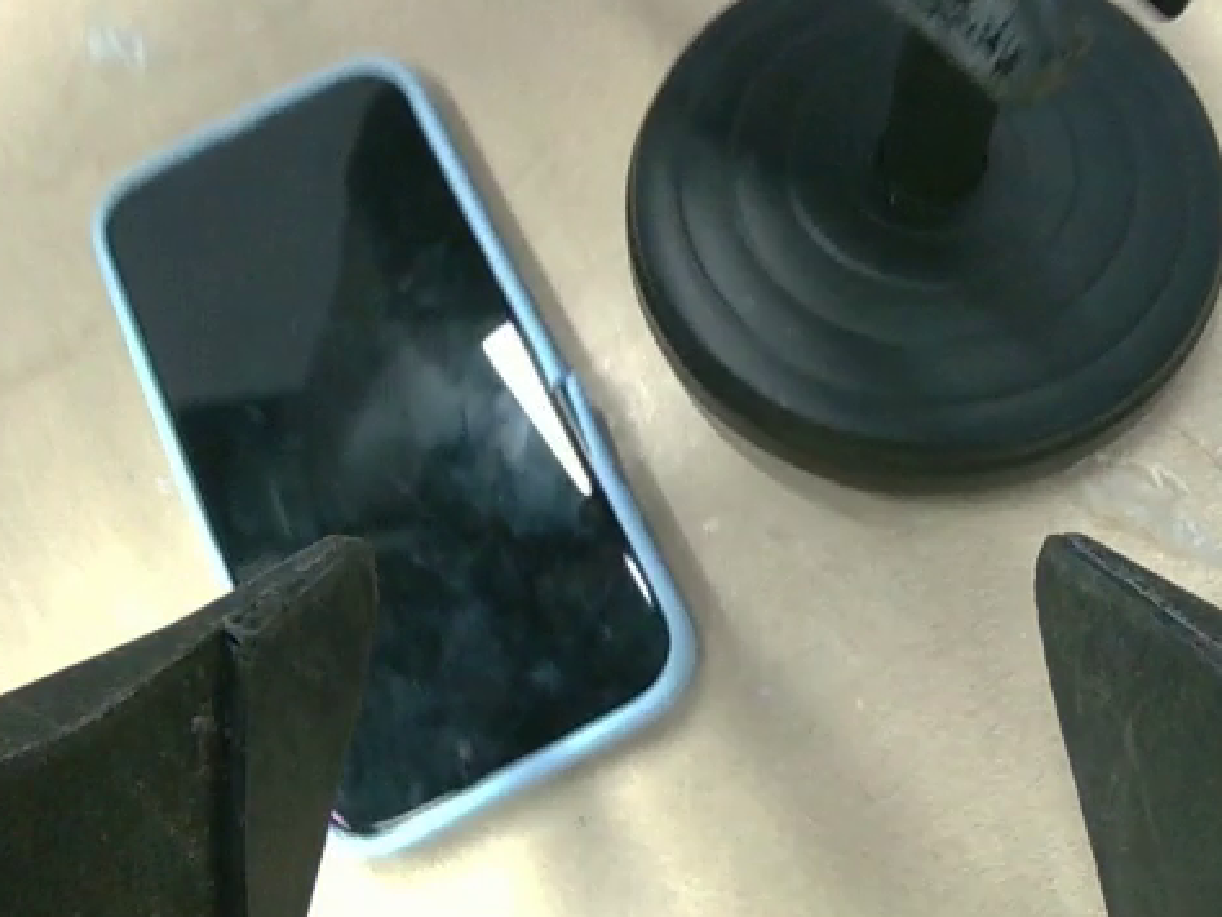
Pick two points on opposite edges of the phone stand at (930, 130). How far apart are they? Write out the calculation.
Real size ≈ 10.6 cm
Endpoints: (635, 150), (1203, 113)
Size in the image = √((1203 - 635)² + (150 - 113)²) = 569 px
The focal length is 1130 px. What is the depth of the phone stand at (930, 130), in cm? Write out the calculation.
Distance from the camera = focal length · real size / size in the image = 1130 · 10.6 / 569 = 21.1 cm
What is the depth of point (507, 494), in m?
0.21
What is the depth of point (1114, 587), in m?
0.12
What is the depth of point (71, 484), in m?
0.23
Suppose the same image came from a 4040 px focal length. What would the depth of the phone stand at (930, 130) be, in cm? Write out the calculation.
Distance from the camera = focal length · real size / size in the image = 4040 · 10.6 / 569 = 75.3 cm
